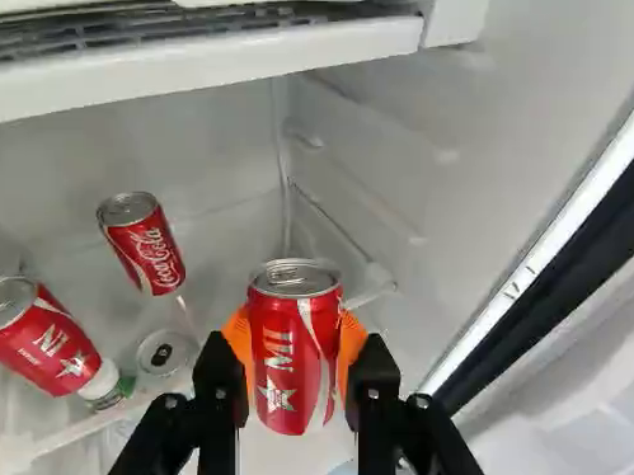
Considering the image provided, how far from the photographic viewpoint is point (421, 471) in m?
0.107

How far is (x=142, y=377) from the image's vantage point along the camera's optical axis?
11.06 inches

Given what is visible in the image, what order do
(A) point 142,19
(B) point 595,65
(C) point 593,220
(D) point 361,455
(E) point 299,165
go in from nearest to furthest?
1. (D) point 361,455
2. (A) point 142,19
3. (B) point 595,65
4. (C) point 593,220
5. (E) point 299,165

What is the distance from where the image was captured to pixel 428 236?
0.957ft

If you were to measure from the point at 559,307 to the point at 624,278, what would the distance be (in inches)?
1.78

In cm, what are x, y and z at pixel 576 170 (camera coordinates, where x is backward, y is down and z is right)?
(-18.3, -3.7, 14.6)

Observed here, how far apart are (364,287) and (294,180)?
8.29 inches

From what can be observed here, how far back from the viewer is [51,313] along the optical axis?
0.211 m

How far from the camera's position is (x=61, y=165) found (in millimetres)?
344

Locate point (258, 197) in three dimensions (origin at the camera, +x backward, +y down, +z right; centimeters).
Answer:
(-50.1, -6.3, -9.6)

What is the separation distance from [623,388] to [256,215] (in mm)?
459

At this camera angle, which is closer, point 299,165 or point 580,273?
point 580,273

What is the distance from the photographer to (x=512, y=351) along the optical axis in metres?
0.261

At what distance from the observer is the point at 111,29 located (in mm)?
116

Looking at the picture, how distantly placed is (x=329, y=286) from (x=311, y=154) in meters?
0.314

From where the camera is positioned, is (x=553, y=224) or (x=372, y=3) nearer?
(x=372, y=3)

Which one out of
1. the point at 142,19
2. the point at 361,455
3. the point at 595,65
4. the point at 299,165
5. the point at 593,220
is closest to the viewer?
the point at 361,455

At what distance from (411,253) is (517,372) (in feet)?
0.460

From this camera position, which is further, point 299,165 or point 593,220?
point 299,165

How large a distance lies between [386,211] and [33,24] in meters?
0.287

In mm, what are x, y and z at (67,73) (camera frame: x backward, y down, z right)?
(-112, -61, -92)

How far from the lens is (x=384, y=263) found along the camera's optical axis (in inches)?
14.30

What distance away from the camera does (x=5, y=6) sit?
0.091 metres
